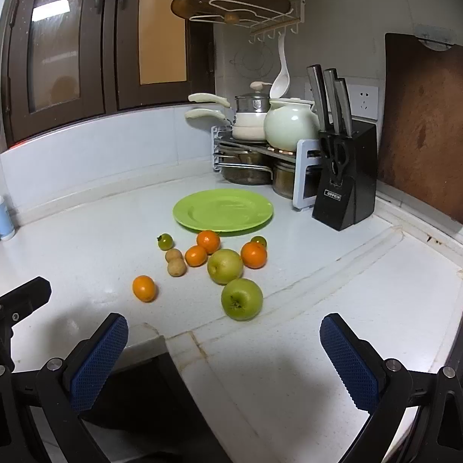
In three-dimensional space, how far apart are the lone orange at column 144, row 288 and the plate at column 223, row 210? 0.294 metres
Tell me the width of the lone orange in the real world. 0.040 metres
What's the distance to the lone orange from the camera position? 0.297 metres
